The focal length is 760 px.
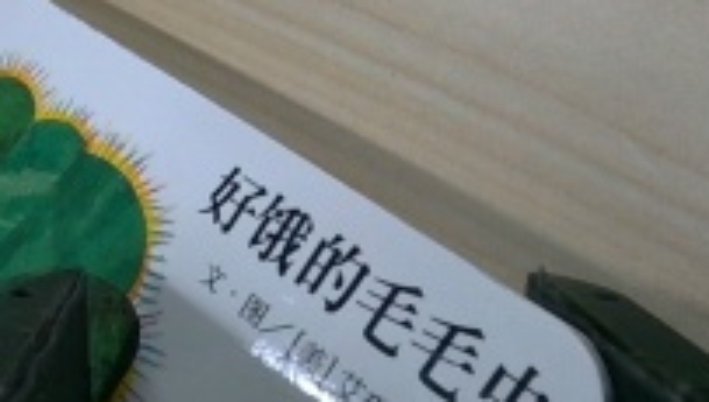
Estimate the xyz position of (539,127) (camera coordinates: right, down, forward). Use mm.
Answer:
(28, -11, 125)

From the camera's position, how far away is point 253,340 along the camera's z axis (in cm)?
8.9

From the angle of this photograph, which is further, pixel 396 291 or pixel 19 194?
pixel 19 194

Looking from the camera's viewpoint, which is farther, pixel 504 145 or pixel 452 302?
pixel 504 145

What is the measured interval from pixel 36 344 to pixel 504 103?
82 mm

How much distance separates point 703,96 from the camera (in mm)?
119

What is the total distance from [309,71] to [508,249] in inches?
1.87

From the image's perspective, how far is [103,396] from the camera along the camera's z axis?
0.319 ft

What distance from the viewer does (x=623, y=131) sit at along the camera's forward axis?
0.121 metres

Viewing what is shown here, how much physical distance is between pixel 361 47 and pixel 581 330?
71mm

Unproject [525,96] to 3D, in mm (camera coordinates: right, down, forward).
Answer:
(26, -16, 126)

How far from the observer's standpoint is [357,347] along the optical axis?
8.5 cm

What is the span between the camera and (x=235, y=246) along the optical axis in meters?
0.094

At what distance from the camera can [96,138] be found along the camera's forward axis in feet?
0.374

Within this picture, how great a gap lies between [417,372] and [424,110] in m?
0.060

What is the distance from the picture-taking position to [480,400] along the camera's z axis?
3.11 inches

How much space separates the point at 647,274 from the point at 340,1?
69 mm

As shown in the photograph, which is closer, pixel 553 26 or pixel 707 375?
pixel 707 375

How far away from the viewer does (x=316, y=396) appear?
0.085m

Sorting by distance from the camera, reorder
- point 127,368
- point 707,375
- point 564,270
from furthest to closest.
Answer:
1. point 564,270
2. point 127,368
3. point 707,375

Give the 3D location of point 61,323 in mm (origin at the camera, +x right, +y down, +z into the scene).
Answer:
(-34, 14, 83)

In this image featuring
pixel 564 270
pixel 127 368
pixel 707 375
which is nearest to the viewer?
pixel 707 375

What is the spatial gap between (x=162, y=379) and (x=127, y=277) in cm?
1.6
